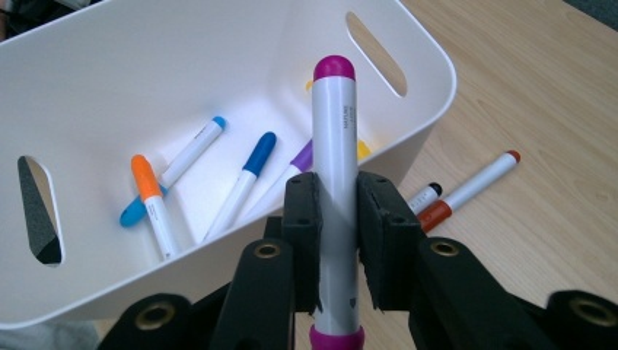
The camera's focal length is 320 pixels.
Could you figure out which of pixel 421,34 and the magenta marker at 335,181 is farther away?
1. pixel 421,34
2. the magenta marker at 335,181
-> 1. pixel 421,34
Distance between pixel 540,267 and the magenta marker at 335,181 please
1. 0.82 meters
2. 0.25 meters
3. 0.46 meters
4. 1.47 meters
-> 2. 0.25 meters
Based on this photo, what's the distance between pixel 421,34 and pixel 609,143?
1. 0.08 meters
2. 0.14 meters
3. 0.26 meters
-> 3. 0.26 meters
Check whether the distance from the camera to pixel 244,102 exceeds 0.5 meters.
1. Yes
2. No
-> 2. No
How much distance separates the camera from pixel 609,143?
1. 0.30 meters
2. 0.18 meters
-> 1. 0.30 meters
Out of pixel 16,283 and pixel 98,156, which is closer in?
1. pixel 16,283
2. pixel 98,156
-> 1. pixel 16,283
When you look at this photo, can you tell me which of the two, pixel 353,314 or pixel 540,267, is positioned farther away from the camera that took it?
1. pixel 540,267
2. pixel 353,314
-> 1. pixel 540,267
